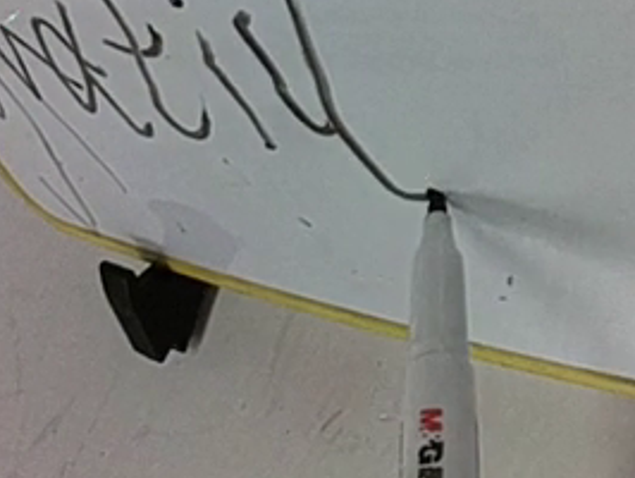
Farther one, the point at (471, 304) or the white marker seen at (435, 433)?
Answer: the point at (471, 304)
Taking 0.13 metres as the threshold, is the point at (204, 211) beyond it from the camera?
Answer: yep
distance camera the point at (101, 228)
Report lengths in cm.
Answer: about 24.3 centimetres
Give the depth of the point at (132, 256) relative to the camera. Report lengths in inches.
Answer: about 9.7 inches
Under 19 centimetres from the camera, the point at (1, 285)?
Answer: nope
